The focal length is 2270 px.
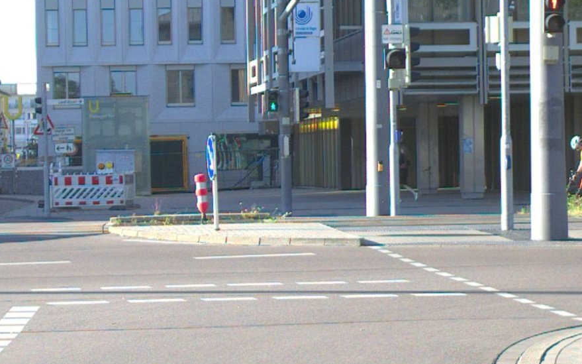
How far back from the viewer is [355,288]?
75.1ft

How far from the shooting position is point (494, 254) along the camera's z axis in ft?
89.4

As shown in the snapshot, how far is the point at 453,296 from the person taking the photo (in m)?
21.8

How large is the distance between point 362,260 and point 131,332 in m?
8.88

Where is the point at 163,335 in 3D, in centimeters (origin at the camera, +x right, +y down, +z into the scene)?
(-101, 120, 1784)

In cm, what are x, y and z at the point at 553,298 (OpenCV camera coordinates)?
(249, 109, 2155)

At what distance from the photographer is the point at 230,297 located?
21.6m

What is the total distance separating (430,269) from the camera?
25370 millimetres

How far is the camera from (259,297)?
21584mm

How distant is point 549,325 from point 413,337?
5.49 feet

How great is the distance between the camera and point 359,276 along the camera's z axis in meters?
24.4

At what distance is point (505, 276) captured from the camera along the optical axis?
950 inches

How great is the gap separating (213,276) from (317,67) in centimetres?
4295

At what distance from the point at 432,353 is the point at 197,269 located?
9674 millimetres

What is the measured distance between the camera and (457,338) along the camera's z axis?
56.8 ft

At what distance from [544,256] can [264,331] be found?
31.3 ft

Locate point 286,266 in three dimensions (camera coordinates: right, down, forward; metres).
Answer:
(-0.06, 0.96, 25.94)
